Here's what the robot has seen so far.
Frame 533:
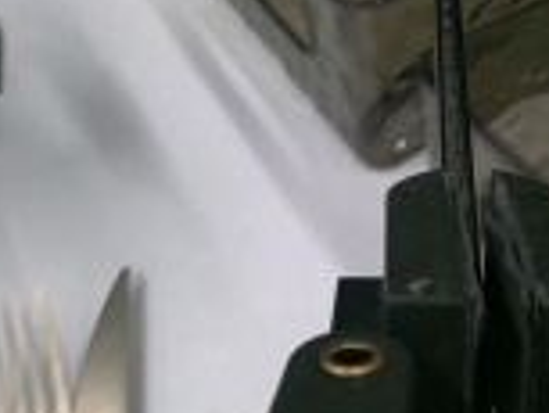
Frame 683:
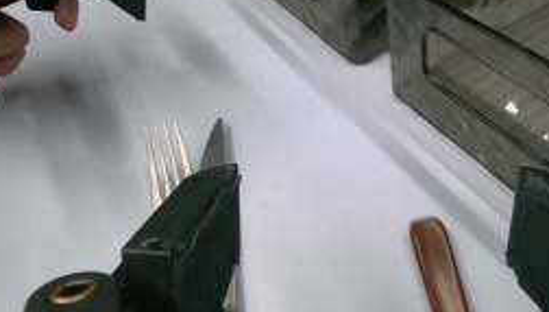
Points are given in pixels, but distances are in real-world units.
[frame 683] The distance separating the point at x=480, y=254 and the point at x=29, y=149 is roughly 276 mm.
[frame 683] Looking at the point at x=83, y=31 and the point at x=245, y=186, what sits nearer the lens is the point at x=245, y=186.
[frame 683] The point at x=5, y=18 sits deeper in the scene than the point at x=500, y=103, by 83 mm.
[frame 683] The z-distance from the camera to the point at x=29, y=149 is 318 mm.
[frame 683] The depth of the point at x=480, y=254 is 195 mm.
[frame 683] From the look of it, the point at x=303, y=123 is 276 mm from the camera.
